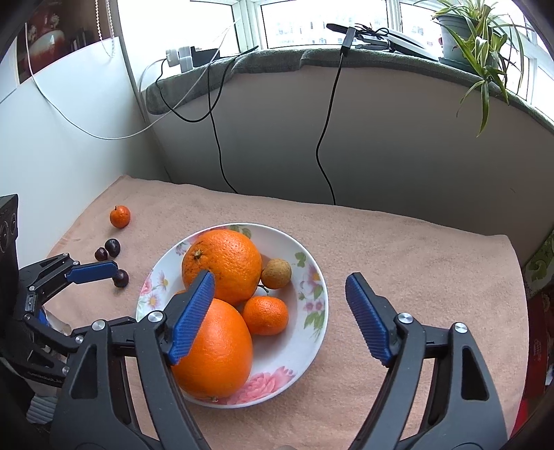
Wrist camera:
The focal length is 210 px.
Which is further off, point (222, 302) or point (216, 114)?
Point (216, 114) is more distant.
What's the distance to point (236, 101) from the camera position?
0.35 m or so.
Tell me whether point (450, 212) is closer to the camera than point (304, 332). Reply YES or NO.
NO
